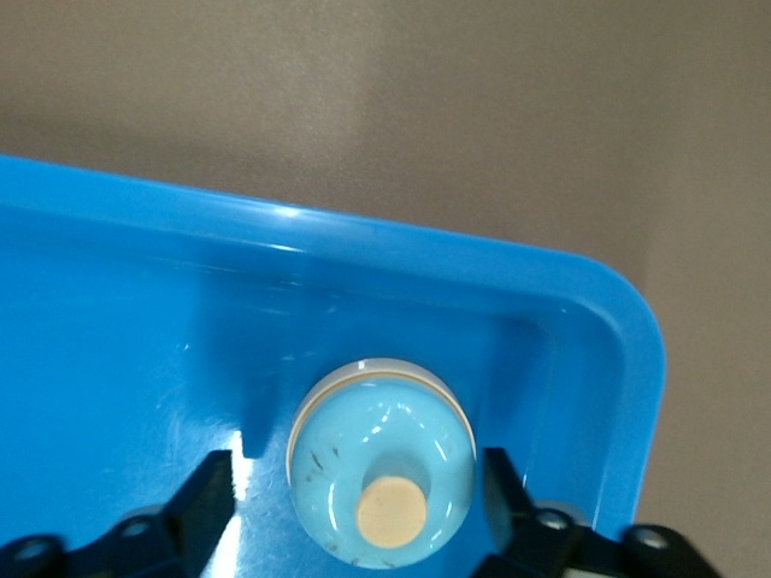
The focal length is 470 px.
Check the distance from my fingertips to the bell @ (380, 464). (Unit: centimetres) 3.4 cm.
